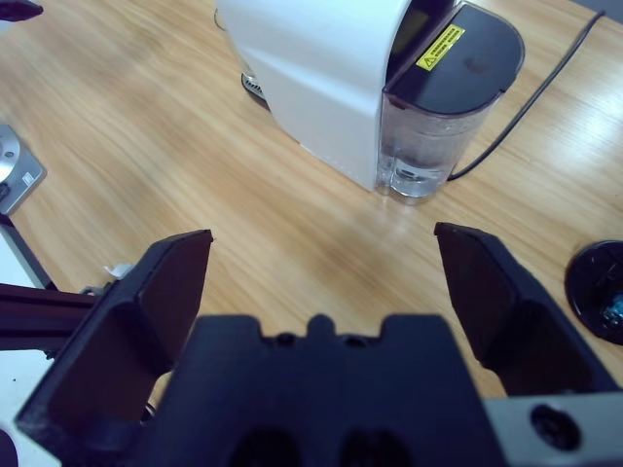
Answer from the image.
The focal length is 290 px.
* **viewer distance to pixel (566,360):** 7 centimeters
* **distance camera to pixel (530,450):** 4 centimeters
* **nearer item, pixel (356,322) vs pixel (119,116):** pixel (356,322)
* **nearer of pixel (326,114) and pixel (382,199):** pixel (326,114)
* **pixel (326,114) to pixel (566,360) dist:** 28 centimeters
